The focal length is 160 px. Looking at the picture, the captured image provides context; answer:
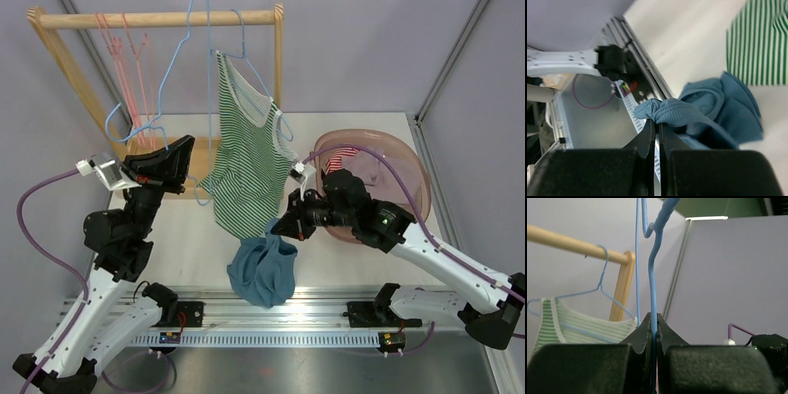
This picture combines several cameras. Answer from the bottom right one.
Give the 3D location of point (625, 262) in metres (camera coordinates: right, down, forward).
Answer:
(-0.088, -0.095, 0.434)

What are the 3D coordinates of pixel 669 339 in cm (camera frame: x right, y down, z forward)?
(0.6, 2.3, 8.7)

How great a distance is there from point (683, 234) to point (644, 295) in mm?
479

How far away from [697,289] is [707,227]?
37.7cm

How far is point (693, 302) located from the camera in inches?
38.96

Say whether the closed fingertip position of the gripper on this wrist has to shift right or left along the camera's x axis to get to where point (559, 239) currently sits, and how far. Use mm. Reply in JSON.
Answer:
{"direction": "left", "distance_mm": 194}

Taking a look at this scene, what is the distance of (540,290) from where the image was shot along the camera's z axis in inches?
21.83

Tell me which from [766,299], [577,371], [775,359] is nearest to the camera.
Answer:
[577,371]

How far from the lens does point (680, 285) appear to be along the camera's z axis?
1.05 m

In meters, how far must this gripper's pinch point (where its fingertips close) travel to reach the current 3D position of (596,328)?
0.30

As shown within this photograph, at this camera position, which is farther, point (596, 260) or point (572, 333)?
point (596, 260)

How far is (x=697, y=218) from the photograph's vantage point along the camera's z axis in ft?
3.33

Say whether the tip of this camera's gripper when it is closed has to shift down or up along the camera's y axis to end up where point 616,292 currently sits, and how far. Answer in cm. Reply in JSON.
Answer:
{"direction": "up", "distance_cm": 3.2}

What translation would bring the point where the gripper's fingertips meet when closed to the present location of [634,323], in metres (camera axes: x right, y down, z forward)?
(-0.054, 0.043, 0.232)

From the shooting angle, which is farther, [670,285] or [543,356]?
[670,285]

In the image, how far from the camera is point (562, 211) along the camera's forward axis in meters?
0.53

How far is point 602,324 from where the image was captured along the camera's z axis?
1.314 ft

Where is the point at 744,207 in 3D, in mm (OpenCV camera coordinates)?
(1516, -1560, 2741)

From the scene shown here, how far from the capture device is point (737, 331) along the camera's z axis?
32.26 inches

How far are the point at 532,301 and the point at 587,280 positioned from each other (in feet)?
0.66

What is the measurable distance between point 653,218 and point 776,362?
2.514ft

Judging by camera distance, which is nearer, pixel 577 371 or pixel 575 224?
pixel 577 371

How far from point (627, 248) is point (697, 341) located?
655 millimetres

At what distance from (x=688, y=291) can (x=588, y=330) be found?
726 millimetres

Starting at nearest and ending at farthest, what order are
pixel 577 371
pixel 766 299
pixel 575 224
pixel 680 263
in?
pixel 577 371, pixel 575 224, pixel 766 299, pixel 680 263

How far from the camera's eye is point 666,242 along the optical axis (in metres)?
0.94

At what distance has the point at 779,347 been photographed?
283mm
